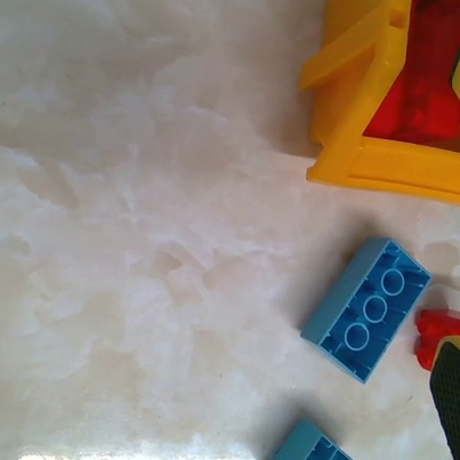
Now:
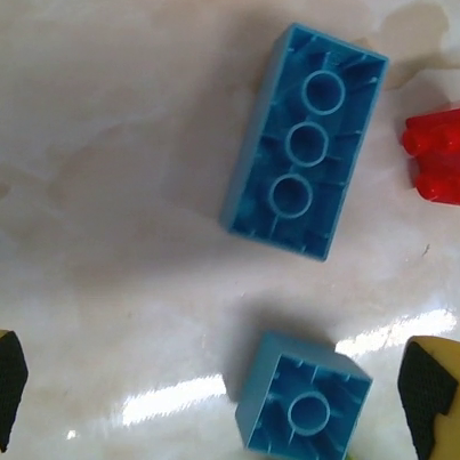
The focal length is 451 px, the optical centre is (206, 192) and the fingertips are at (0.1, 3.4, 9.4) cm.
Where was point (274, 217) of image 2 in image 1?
[338, 344]
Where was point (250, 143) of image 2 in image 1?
[342, 295]
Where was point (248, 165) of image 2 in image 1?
[341, 309]
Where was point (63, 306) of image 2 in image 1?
[182, 355]
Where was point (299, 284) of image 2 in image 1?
[330, 393]
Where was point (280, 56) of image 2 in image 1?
[377, 253]
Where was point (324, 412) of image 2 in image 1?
out of view
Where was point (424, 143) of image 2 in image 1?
[431, 330]
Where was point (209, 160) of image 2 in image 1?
[306, 292]
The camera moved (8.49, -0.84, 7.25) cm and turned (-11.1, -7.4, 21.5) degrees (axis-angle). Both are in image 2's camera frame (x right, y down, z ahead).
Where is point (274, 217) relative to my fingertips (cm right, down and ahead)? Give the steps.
Same point in image 1: (338, 344)
Lens distortion: small
With the camera's turn undone = (338, 344) rotated by (11.1, 7.4, -21.5) degrees = (429, 189)
Parallax in x = 429 - 274 = 155 px
Pixels from centre = 429 - 206 = 223 px
Depth = (focal length * move right - pixels from centre * move ahead) / parallax = (451 * 8.49 - 223 * 7.25) / 155 = (3828.99 - 1616.75) / 155 = 2212.24 / 155 = 14.3 cm
Right of the camera = (x - centre x) * depth / focal length = (274 - 206) * 14.3 / 451 = 2.2 cm
Down from the camera = (y - centre y) * depth / focal length = (217 - 192) * 14.3 / 451 = 0.8 cm
From the fingertips = (right, down, depth) - fingertips = (2.2, 0.8, 14.3) - (0.1, 3.4, 9.4) = (2.1, -2.6, 4.9) cm
Between the fingers? no
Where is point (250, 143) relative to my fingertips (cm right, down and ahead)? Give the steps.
Same point in image 1: (342, 295)
Lens distortion: small
With the camera's turn undone = (342, 295) rotated by (11.1, 7.4, -21.5) degrees = (418, 141)
Parallax in x = 418 - 250 = 168 px
Pixels from centre = 418 - 206 = 212 px
Depth = (focal length * move right - pixels from centre * move ahead) / parallax = (451 * 8.49 - 212 * 7.25) / 168 = (3828.99 - 1537) / 168 = 2291.99 / 168 = 13.6 cm
Right of the camera = (x - centre x) * depth / focal length = (250 - 206) * 13.6 / 451 = 1.3 cm
Down from the camera = (y - centre y) * depth / focal length = (143 - 192) * 13.6 / 451 = -1.5 cm
From the fingertips = (right, down, depth) - fingertips = (1.3, -1.5, 13.6) - (0.1, 3.4, 9.4) = (1.2, -4.9, 4.2) cm
Between the fingers? no
